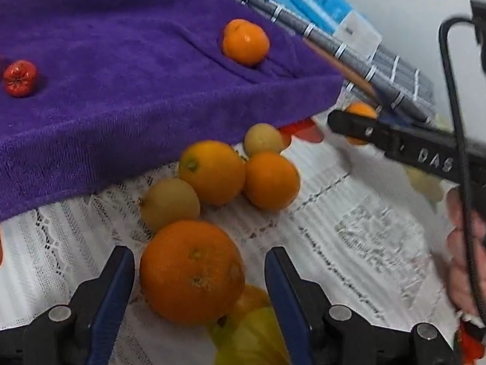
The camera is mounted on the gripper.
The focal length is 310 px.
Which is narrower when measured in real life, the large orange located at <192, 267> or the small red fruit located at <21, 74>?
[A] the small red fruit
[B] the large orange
A
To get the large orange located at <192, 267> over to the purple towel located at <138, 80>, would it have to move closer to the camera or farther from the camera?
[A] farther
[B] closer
A
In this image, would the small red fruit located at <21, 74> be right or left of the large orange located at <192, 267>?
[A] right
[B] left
B
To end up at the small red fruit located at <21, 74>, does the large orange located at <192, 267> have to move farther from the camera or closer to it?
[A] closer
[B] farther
B
